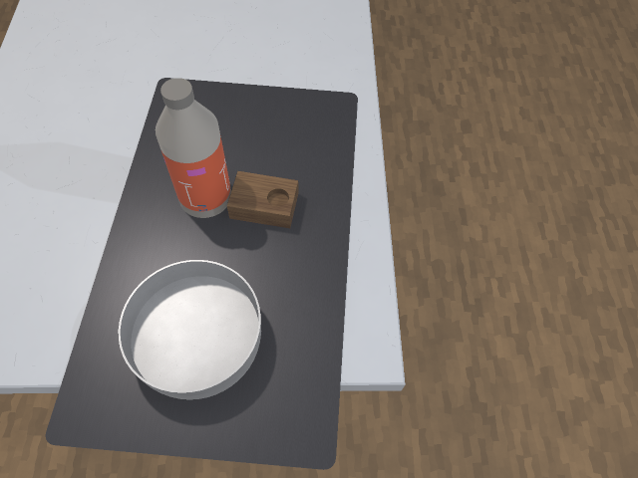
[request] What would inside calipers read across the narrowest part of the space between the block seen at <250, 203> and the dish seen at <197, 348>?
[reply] 8.1 centimeters
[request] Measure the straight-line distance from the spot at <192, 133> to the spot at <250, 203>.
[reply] 12.5 centimeters
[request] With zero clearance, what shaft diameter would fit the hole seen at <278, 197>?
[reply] 2.6 centimeters
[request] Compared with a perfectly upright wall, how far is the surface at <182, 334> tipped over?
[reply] 90 deg
